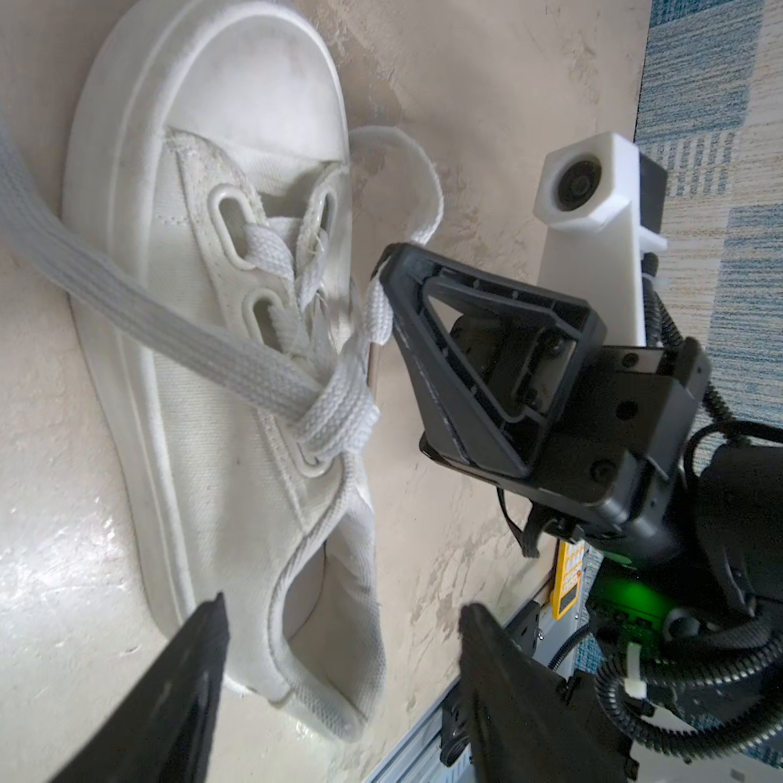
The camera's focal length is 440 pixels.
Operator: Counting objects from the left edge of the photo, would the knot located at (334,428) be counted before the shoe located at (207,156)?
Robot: no
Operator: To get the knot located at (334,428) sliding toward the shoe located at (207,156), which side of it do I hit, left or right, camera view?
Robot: right
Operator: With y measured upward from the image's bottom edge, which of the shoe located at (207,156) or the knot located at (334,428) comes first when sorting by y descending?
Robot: the shoe
